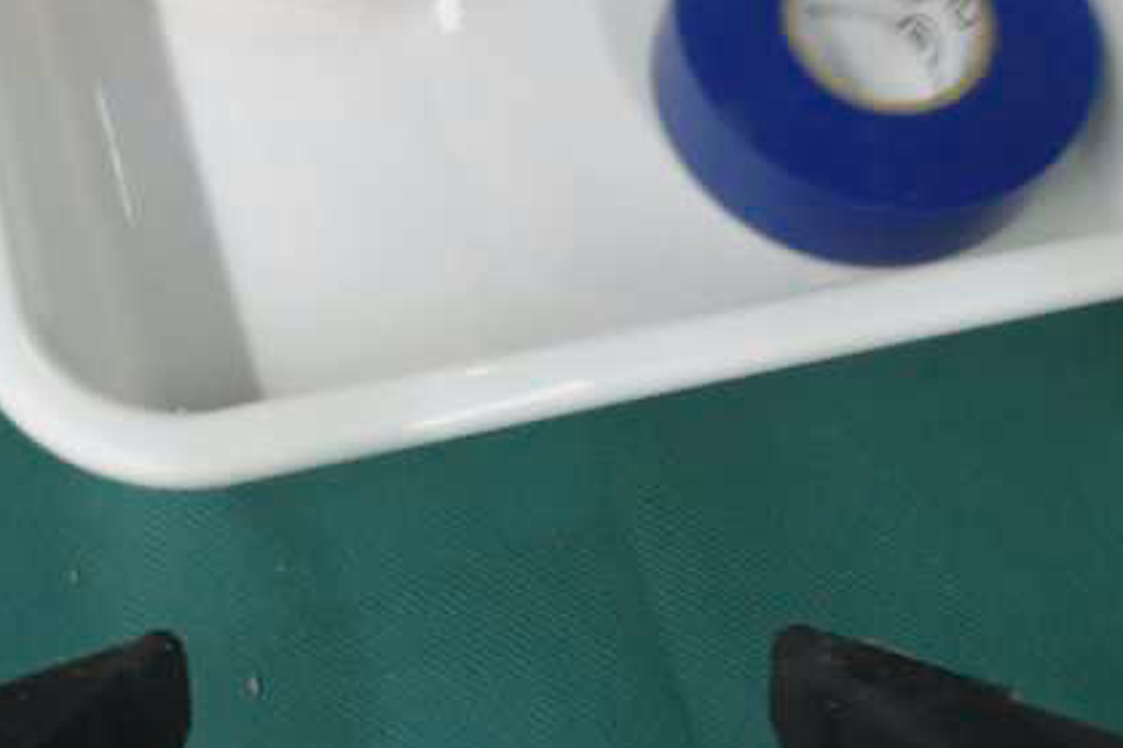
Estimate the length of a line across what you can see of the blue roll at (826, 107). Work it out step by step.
True size ≈ 7.3 cm
Edges: (657, 107), (1092, 107)
Size in the image = 1092 − 657 = 435 px
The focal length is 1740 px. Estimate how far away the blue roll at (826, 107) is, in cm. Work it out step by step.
Distance from the camera = focal length × true size / size in the image = 1740 × 7.3 / 435 = 29.2 cm
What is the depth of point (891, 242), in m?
0.29
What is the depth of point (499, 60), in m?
0.31
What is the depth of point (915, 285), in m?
0.26
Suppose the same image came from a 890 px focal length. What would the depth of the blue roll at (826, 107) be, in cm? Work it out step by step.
Distance from the camera = focal length × true size / size in the image = 890 × 7.3 / 435 = 14.9 cm
